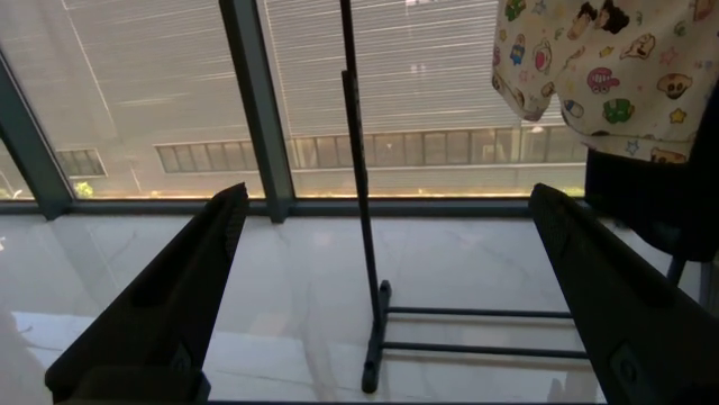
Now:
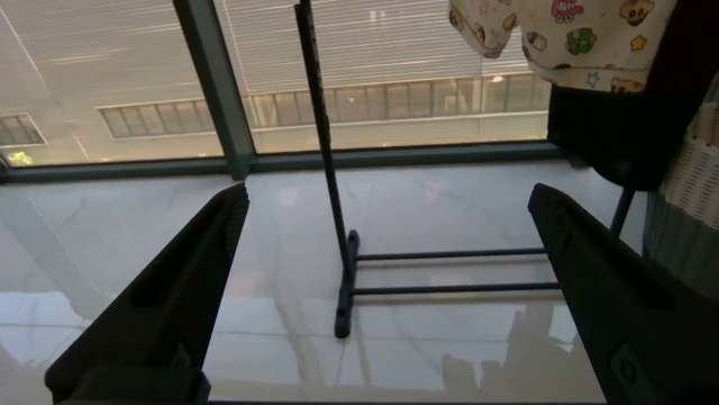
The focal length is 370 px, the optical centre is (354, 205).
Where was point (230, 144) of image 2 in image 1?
[271, 186]
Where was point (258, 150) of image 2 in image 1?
[297, 193]
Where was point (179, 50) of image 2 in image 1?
[231, 97]
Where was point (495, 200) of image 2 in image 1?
[533, 255]
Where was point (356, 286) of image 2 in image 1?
[386, 339]
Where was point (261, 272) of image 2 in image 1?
[291, 315]
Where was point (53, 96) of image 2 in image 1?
[118, 134]
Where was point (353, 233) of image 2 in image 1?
[385, 283]
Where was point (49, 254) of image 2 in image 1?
[99, 282]
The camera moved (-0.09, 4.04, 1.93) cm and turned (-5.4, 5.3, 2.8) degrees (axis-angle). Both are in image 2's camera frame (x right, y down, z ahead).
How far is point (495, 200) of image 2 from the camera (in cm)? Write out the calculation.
In image 1: (533, 255)
Lens distortion: small
Corrected for the turn = (533, 255) rotated by (5.4, -5.3, -2.8) degrees = (493, 211)
Shift in y = 211 - 200 = 11 px
Pixels from centre = 211 - 205 = 6 px
Depth = (focal length * move down - pixels from centre * move ahead) / shift = (370 * 4.04 - 6 * 1.93) / 11 = (1494.8 - 11.58) / 11 = 1483.22 / 11 = 134.8 cm
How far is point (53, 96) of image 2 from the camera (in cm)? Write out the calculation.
In image 1: (118, 134)
Lens distortion: small
Corrected for the turn = (118, 134) rotated by (5.4, -5.3, -2.8) degrees = (56, 105)
Shift in y = 105 - 96 = 9 px, too small to triangulate
Depth by eye ≈ 168.8 cm
